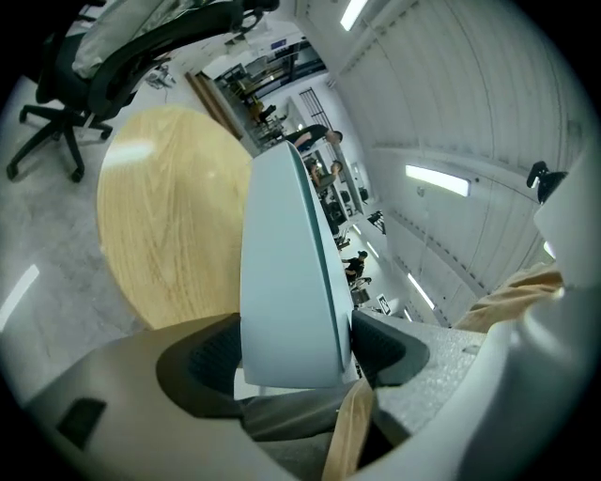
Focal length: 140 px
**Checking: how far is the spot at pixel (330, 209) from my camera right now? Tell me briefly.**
It's about 1.96 m away.

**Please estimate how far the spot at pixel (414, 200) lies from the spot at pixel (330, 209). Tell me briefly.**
Approximately 2.55 m.

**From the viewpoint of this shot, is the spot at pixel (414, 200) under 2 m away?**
no

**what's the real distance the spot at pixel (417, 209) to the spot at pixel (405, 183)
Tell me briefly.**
Roughly 0.71 m.

